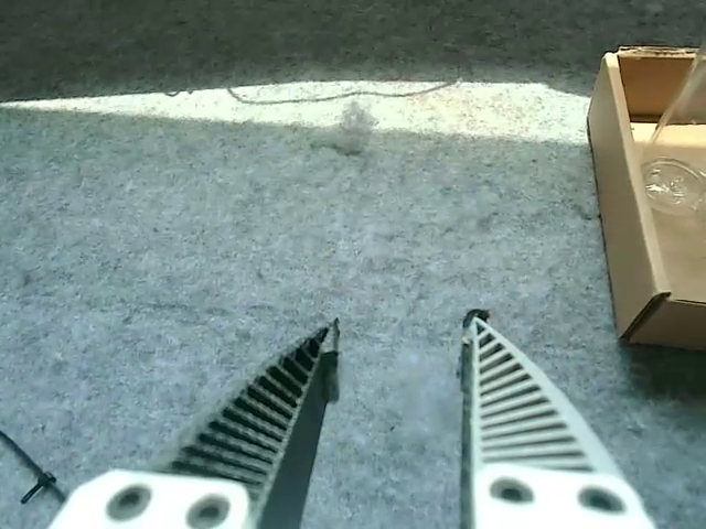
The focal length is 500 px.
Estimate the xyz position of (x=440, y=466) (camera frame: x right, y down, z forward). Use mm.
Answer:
(35, 80, 197)

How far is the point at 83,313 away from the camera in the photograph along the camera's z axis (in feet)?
0.828

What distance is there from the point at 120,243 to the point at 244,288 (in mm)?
81

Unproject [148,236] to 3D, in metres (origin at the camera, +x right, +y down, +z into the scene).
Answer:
(-0.113, -0.015, 0.276)

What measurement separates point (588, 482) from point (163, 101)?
34.3 cm

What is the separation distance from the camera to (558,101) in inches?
12.00

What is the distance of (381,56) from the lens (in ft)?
1.133

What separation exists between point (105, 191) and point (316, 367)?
23.8cm

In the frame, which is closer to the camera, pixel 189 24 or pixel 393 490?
pixel 393 490

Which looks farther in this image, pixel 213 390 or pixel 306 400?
pixel 213 390

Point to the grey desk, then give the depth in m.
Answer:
(167,220), 0.281 m

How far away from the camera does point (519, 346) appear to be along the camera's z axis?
0.221 m

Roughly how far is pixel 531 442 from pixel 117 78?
375 millimetres

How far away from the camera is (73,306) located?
0.837ft

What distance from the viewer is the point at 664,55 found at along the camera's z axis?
0.259 metres

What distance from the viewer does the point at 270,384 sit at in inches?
4.31

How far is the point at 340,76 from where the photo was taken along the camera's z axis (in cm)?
33.7

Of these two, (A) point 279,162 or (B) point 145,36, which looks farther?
(B) point 145,36
